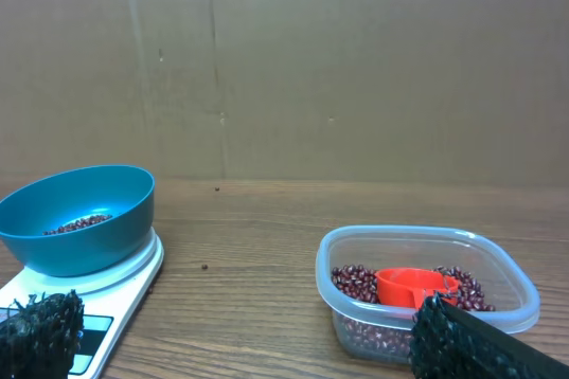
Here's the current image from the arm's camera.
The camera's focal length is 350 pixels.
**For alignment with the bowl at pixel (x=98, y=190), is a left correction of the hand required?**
yes

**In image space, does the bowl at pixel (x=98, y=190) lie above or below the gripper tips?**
The bowl at pixel (x=98, y=190) appears above the gripper tips in the picture.

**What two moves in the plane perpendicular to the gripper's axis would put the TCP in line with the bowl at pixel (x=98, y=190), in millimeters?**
The gripper should go 206 mm left and 121 mm down.

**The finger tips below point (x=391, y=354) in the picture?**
No.

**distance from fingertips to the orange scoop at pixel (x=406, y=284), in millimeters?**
256 mm in a straight line.

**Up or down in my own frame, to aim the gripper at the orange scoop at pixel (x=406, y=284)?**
Move the gripper down.

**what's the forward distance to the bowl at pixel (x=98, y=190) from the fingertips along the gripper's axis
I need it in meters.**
About 0.338 m, forward only.

